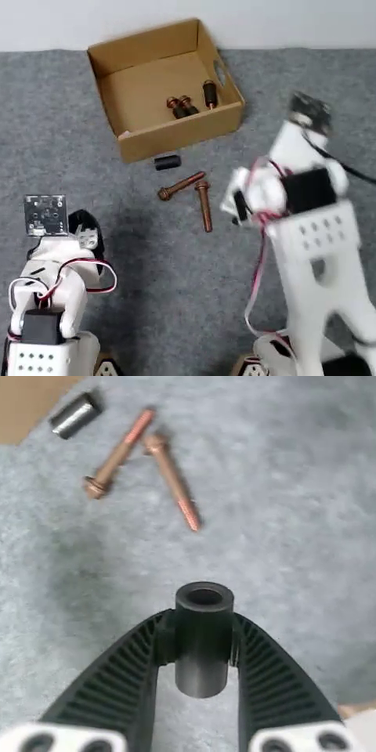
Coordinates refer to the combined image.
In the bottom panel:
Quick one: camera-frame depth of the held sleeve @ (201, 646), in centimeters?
Approximately 11.1 cm
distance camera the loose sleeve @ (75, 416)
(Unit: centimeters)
Approximately 25.3 cm
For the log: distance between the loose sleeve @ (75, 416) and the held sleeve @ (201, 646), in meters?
Approximately 0.217 m
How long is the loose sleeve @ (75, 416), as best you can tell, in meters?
Approximately 0.039 m
